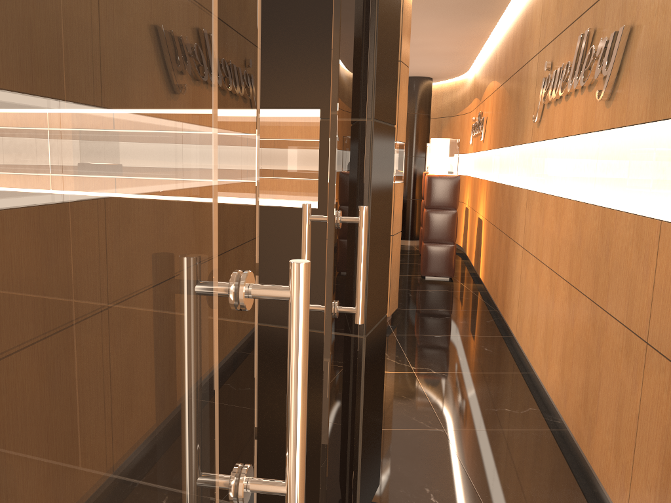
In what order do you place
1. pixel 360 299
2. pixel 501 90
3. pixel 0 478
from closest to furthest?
pixel 0 478 < pixel 360 299 < pixel 501 90

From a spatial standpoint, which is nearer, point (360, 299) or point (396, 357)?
point (360, 299)

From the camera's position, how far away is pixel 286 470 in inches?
27.5

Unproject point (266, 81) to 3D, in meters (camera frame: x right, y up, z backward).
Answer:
(-0.28, 0.70, -2.38)

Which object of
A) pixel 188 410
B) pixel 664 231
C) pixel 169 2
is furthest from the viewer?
pixel 664 231

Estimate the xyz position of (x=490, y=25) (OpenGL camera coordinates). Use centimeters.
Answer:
(187, 272, -700)

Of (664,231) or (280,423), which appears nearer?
(664,231)

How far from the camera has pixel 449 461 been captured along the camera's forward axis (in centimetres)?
326

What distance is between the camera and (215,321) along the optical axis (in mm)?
581

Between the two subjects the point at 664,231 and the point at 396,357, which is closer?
the point at 664,231

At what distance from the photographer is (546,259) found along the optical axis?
4.27 metres

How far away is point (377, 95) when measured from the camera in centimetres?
229

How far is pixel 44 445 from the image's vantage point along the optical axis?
1.02ft

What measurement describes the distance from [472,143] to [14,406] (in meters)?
10.2

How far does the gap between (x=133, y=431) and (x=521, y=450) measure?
340cm

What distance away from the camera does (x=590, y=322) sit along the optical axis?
3.17 metres

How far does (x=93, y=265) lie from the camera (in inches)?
13.8

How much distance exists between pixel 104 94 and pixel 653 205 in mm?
2558

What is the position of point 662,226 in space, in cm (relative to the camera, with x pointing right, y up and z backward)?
(131, 10, -233)

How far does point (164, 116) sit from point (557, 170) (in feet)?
13.2

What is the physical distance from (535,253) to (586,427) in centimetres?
179

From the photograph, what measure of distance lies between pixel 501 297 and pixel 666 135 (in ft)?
13.0

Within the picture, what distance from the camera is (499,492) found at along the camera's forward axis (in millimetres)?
2961
